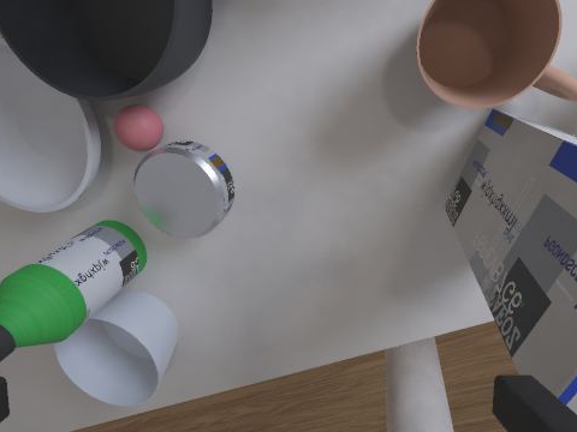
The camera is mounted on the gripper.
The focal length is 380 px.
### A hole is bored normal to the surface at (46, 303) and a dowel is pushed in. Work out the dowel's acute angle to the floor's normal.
55 deg.

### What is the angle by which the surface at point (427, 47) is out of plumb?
90 deg.

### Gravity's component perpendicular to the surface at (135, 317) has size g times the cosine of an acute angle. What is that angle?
79 deg.

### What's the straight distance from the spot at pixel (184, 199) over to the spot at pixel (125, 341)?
229 millimetres.

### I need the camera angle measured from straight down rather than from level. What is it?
26 deg.

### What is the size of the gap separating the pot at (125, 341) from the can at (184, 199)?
99 millimetres.

